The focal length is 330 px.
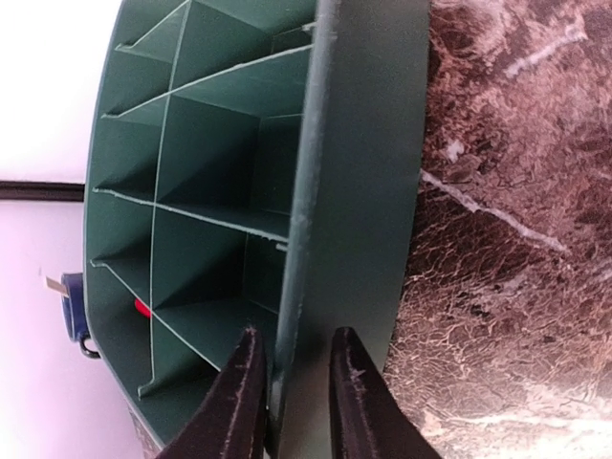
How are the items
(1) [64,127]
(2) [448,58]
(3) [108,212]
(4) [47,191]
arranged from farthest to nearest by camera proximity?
(4) [47,191]
(1) [64,127]
(3) [108,212]
(2) [448,58]

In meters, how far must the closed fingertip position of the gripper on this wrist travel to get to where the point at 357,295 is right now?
0.03

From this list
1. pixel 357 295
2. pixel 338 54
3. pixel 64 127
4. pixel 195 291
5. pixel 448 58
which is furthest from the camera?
pixel 64 127

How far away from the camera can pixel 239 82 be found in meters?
0.13

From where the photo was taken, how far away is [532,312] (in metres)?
0.10

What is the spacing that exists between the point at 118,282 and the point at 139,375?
0.10 meters

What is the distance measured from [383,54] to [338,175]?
4.5cm

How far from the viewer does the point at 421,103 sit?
11.9 centimetres

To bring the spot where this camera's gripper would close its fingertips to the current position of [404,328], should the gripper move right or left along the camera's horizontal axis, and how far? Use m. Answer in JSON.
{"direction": "right", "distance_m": 0.048}

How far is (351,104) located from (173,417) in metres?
0.18

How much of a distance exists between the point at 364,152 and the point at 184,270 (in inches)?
5.00

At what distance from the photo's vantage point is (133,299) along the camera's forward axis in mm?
260

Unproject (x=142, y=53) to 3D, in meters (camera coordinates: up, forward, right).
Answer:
(0.145, 0.220, -0.126)

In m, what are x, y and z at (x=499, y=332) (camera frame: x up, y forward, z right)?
(-0.041, 0.110, 0.081)

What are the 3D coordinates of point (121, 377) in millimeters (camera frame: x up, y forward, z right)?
(-98, 183, -116)

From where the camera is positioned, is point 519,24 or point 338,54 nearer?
point 338,54

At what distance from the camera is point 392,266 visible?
0.12 m

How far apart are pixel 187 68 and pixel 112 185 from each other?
13.2 centimetres

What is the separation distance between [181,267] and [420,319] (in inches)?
4.95

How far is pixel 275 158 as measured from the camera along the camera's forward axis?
188 mm

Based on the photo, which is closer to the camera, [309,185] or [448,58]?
[309,185]

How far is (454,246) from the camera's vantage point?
0.408 feet

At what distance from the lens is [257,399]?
0.209 ft

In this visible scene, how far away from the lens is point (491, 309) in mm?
113

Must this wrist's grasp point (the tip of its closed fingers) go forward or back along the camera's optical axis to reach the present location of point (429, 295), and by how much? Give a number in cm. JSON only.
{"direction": "forward", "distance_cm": 5.1}

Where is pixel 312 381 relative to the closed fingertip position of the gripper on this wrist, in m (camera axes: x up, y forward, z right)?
(-0.011, 0.002, 0.003)
